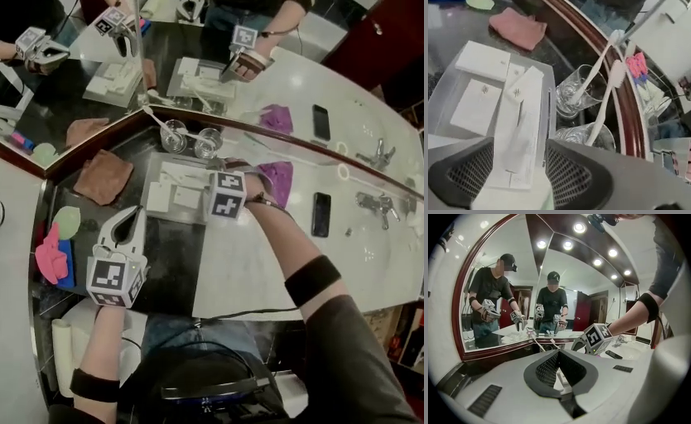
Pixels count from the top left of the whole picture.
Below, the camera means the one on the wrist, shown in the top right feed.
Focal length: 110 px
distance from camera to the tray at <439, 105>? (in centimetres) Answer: 10.2 cm
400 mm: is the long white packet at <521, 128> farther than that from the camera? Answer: no
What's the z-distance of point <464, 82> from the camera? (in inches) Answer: 5.0 in
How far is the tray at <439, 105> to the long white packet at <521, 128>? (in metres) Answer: 0.122 m
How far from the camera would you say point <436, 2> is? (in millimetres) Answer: 135 mm
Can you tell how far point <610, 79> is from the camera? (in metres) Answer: 0.154 m
